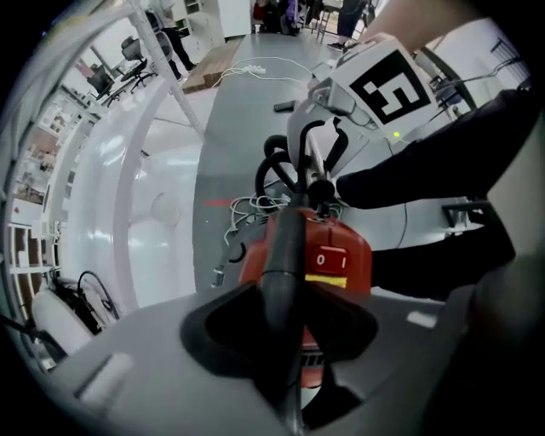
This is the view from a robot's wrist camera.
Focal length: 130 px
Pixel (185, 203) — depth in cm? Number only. 64.6
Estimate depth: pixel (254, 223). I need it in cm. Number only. 23.7
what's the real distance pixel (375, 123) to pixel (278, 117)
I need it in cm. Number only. 72.9
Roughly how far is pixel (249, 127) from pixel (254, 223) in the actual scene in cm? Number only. 65.4
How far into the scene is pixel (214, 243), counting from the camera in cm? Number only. 53.4
